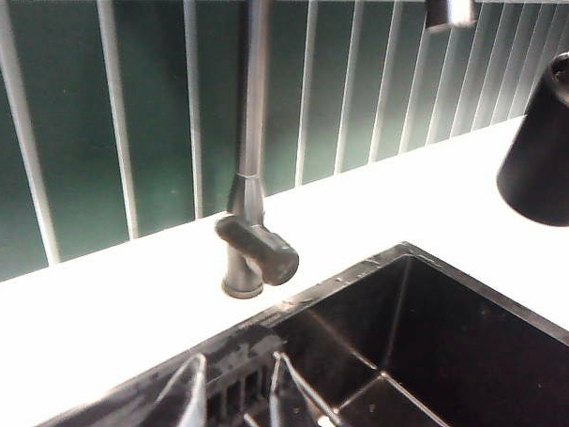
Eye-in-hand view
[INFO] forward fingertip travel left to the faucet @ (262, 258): 24.1 centimeters
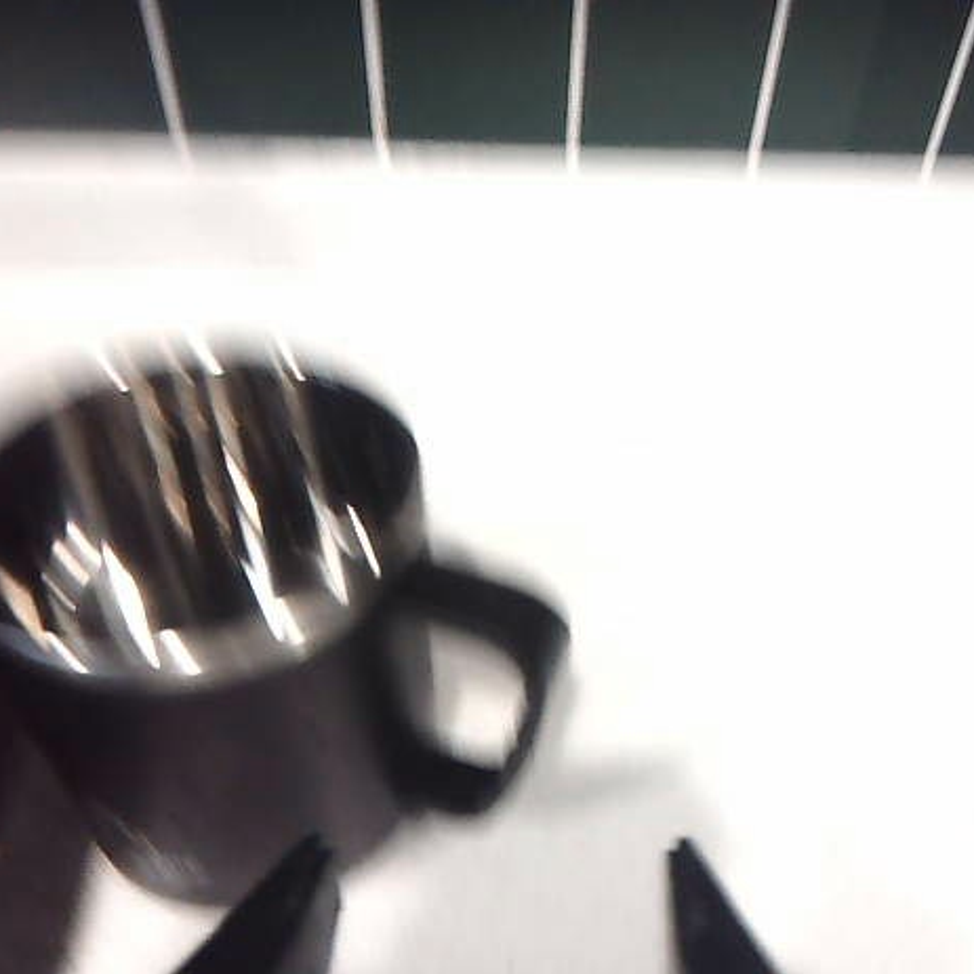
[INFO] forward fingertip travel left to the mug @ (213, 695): 5.3 centimeters
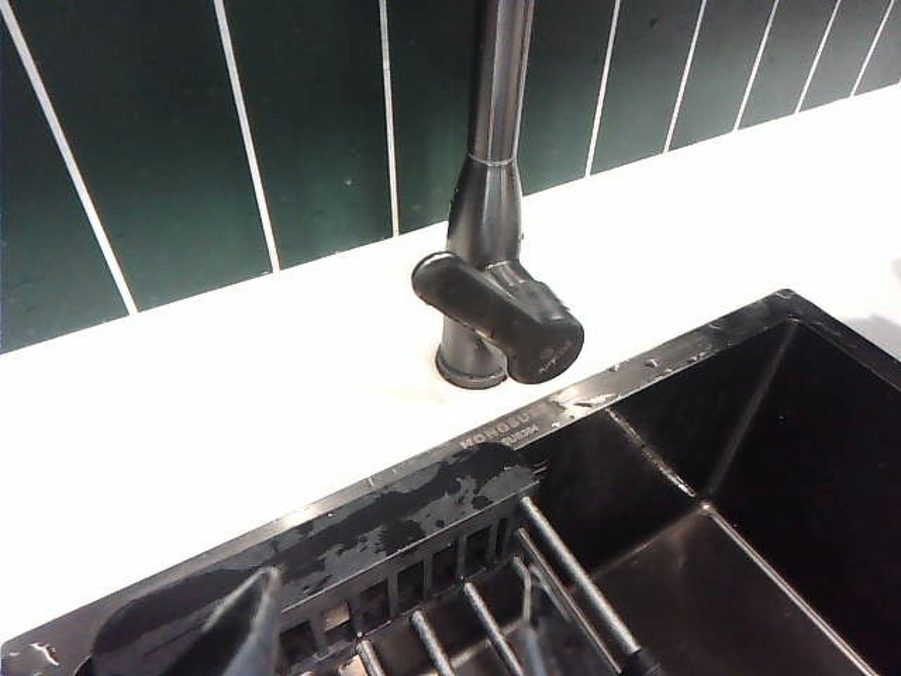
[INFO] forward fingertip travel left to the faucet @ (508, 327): 18.2 centimeters
